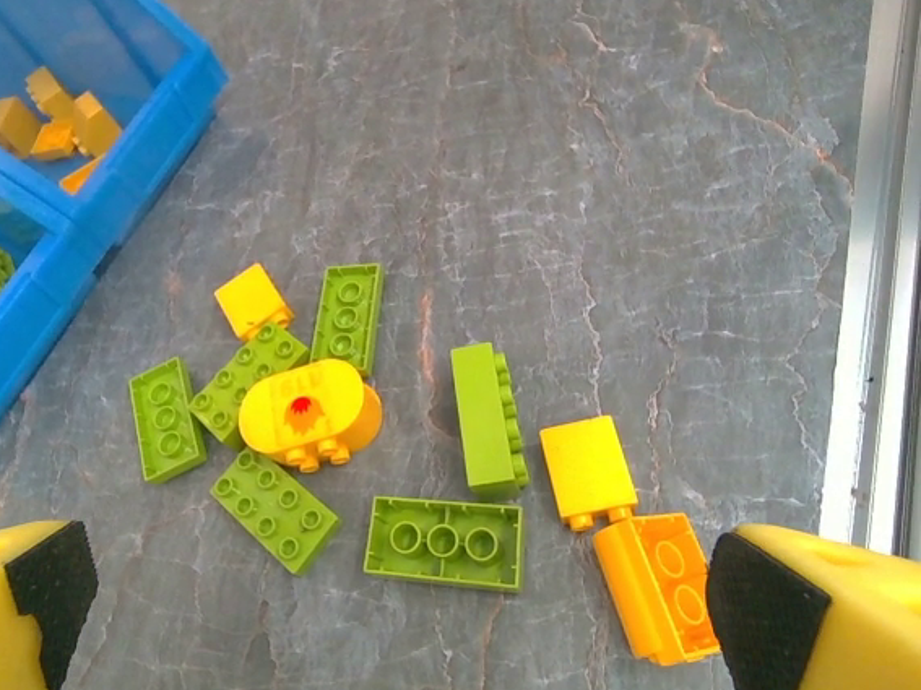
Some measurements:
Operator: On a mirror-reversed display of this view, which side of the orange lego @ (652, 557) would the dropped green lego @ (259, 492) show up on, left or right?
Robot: right
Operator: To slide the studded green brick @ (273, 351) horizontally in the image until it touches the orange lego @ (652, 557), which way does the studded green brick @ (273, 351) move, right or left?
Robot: right
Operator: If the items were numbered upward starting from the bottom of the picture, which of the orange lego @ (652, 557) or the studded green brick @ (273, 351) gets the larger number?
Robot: the studded green brick
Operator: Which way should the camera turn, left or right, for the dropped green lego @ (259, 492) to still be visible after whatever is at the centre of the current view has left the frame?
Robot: left
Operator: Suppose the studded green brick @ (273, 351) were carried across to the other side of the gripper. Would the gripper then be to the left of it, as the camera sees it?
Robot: yes
